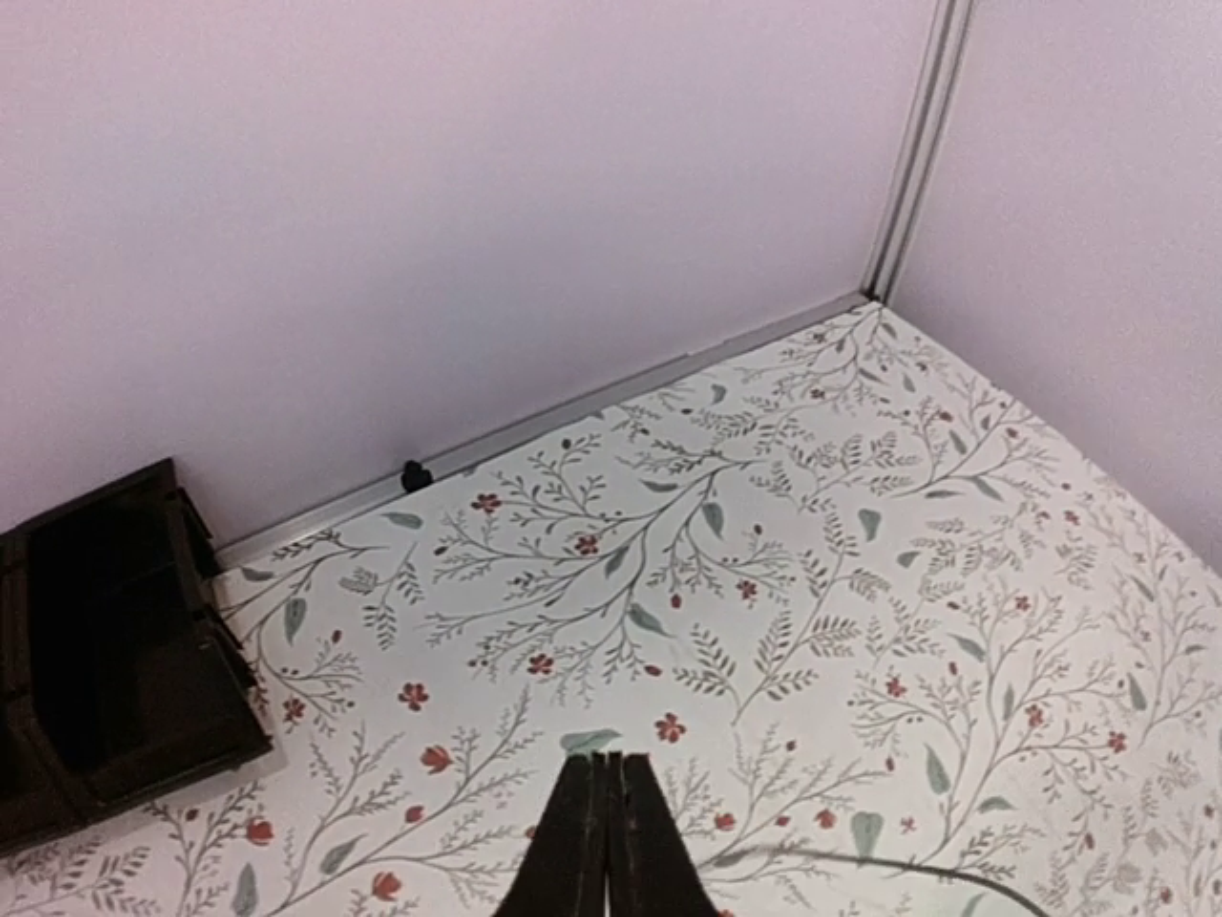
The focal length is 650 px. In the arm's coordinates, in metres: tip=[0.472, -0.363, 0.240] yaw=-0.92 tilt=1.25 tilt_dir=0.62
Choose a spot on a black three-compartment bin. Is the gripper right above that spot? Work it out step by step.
Black three-compartment bin: at (125, 673)
Going straight down, the gripper lands at: (563, 912)
Gap right in the picture ≈ -0.277 m
Gap up in the picture ≈ 0.095 m
Picture right, in the arm's axes = (cos(yaw), sin(yaw)) = (cos(-0.92), sin(-0.92)) = (0.606, -0.796)
Picture up, in the arm's axes = (-sin(yaw), cos(yaw)) = (0.796, 0.606)
Move = gap right × picture right + gap up × picture up = -0.277 × (0.606, -0.796) + 0.095 × (0.796, 0.606) = (-0.092, 0.278) m
New position = tip + move = (0.472, -0.363) + (-0.092, 0.278) = (0.380, -0.085) m
Distance to move = √((-0.092)² + 0.278²) = 0.293 m
Lined up (within 0.02 m)? 0.293 ≥ 0.02, so no
